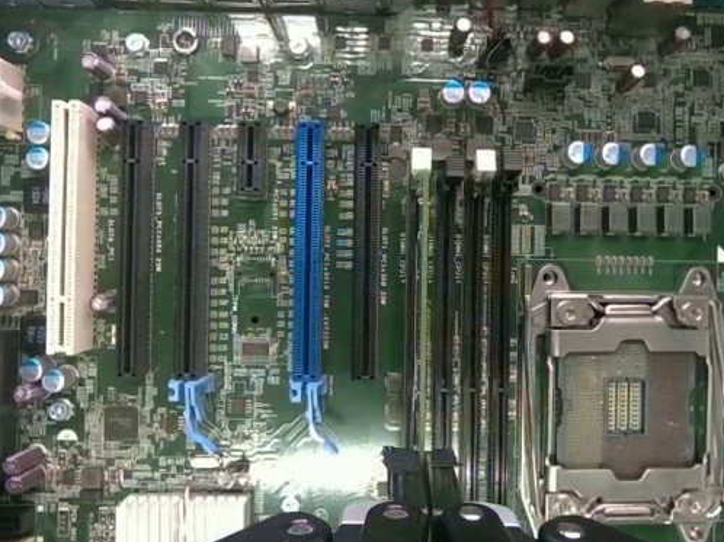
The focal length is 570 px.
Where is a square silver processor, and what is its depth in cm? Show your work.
Pixel: (628, 436)
Edge pixels: (629, 522), (634, 293)
Size in pixels = sqrt((634 - 629)**2 + (522 - 293)**2) = 229 px
Real size ~ 8.4 cm
Distance from the camera = focal length * real size / size in pixels = 570 * 8.4 / 229 = 20.9 cm
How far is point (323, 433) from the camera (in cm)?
20.6
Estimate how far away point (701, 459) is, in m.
0.210
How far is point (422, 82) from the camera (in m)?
0.212
